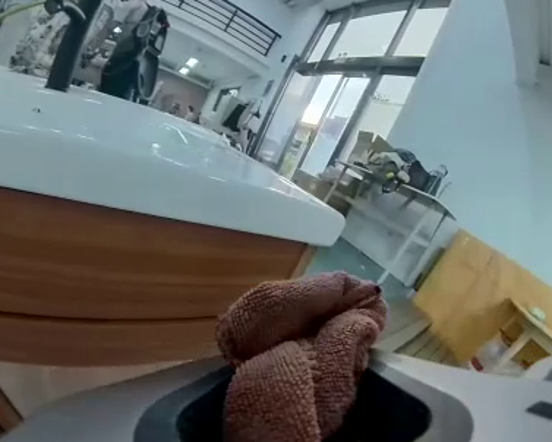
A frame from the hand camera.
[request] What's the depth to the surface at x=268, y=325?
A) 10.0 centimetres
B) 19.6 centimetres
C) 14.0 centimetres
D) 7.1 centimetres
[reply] D) 7.1 centimetres
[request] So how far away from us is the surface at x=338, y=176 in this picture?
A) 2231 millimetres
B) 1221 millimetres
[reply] A) 2231 millimetres
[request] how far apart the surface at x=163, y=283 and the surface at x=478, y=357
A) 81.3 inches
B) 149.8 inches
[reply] A) 81.3 inches
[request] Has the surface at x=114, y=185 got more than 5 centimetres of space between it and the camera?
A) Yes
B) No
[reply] A) Yes
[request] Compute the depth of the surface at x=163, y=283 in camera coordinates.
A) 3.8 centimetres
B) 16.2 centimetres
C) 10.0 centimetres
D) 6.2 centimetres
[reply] C) 10.0 centimetres
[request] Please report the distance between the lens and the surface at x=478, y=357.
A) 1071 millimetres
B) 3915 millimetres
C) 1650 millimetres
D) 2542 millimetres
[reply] A) 1071 millimetres
